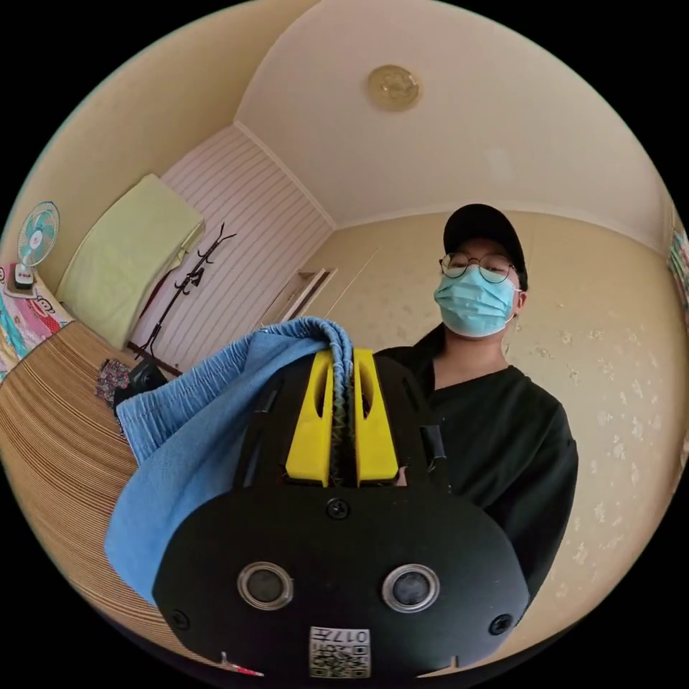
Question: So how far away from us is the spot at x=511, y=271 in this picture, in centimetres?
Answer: 25.6 cm, roughly.

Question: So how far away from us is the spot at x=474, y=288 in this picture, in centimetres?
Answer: 27.4 cm, roughly.

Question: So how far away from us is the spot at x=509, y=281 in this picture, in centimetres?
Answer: 25.4 cm, roughly.

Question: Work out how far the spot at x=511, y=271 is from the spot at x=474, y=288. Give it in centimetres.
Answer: 8.3 cm

